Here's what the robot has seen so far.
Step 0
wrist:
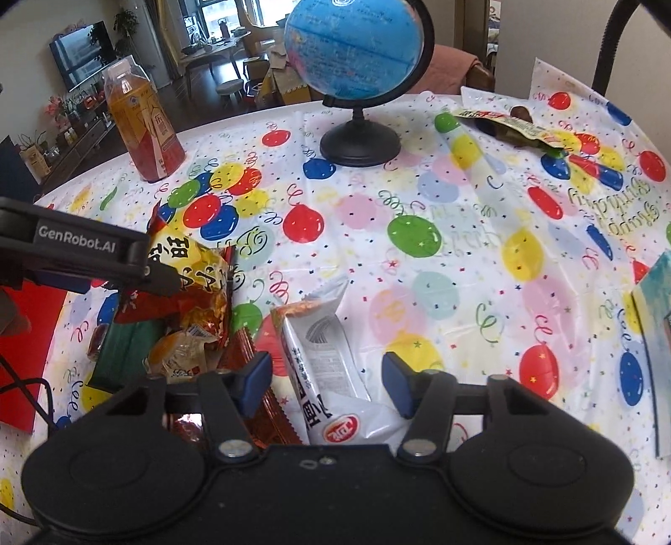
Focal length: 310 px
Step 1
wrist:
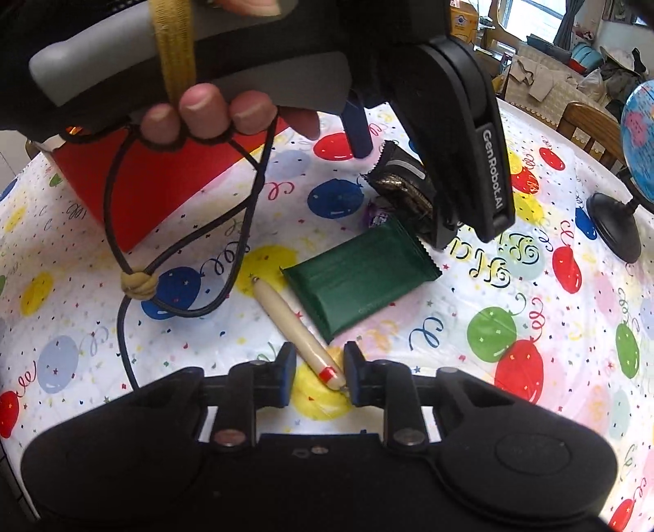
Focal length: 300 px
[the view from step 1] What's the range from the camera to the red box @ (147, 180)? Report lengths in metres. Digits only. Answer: 0.191
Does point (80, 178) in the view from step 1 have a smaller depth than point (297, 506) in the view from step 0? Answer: no
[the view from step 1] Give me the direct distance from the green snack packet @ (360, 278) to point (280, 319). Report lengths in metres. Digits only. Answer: 0.053
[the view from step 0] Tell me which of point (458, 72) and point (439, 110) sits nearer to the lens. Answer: point (439, 110)
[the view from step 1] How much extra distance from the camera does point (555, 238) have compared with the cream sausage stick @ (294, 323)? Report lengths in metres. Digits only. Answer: 0.043
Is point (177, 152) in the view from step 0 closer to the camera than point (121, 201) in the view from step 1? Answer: no
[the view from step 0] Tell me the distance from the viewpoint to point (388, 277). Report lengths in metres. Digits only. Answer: 0.239
